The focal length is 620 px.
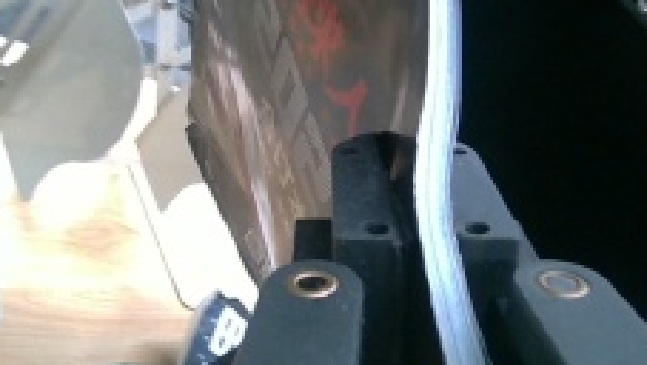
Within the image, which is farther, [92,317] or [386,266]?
[92,317]

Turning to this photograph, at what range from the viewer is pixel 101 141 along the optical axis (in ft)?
1.130

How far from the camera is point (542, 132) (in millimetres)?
1399

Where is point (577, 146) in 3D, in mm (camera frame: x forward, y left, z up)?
(1344, -558, 79)

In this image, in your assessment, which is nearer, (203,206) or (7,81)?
(7,81)

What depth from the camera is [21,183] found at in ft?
1.255

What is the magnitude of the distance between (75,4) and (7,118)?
0.100 meters

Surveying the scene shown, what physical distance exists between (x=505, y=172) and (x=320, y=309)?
1.452 meters

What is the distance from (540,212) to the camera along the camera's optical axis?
138.8 cm

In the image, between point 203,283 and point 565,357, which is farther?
point 203,283

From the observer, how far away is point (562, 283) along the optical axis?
0.070 m

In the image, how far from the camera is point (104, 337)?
0.394 metres

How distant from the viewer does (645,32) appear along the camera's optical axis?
1.247 meters

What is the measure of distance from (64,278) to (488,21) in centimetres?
135.0

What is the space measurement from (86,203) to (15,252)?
7.5 cm

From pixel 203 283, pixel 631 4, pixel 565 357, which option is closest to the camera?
pixel 565 357

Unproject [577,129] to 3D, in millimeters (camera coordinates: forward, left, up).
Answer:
(1347, -560, 117)

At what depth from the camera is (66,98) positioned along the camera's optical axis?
369 mm

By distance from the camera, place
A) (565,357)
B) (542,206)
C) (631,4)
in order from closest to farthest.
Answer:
(565,357), (631,4), (542,206)

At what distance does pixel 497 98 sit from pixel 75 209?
4.020 feet

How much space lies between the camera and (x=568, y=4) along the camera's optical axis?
54.58 inches

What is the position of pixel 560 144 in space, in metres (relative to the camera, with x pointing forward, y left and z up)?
(1.370, -0.530, 0.087)

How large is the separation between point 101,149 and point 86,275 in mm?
111
